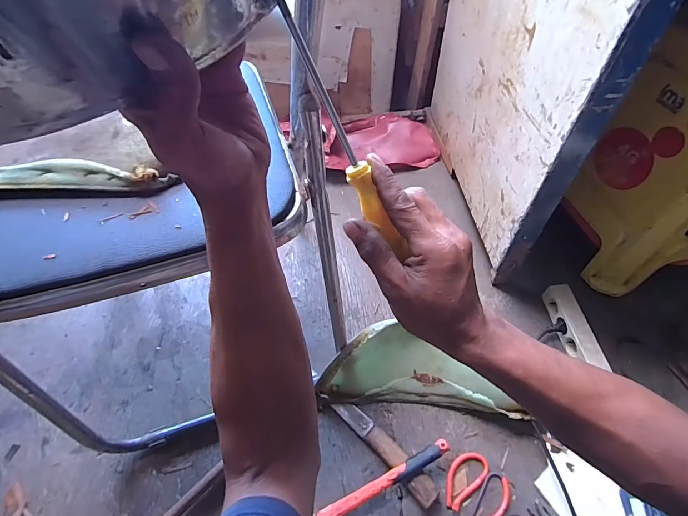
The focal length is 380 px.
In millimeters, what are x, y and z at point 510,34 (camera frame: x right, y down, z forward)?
(292, -392, 634)

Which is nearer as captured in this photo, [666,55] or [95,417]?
[666,55]

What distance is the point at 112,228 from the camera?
1.292 feet

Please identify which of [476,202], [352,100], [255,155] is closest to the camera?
[255,155]

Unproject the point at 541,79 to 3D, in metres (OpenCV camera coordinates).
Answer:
(0.308, -0.280, 0.566)

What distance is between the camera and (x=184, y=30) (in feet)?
0.648

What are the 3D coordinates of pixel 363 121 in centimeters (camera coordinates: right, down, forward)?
(6.0, -40.1, 109.5)

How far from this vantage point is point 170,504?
634 mm

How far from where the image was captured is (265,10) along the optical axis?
0.757 feet

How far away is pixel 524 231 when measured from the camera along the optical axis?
697 millimetres

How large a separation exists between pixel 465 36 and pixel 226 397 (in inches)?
34.55

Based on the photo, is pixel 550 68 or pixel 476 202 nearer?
pixel 550 68

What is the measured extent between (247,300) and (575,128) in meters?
0.501

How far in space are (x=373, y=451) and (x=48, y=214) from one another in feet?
1.905

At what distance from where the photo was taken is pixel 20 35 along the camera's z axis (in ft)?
0.520

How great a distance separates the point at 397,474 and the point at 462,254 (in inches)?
19.24

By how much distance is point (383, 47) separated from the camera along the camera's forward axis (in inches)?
44.64

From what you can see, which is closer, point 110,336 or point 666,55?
point 666,55

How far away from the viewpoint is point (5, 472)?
0.650 m

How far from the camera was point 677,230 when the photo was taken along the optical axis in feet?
2.267

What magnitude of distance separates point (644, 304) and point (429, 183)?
1.873 ft

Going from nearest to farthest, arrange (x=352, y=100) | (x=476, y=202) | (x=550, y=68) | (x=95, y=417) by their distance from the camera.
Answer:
(x=550, y=68) → (x=95, y=417) → (x=476, y=202) → (x=352, y=100)

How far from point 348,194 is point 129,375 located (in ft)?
2.043
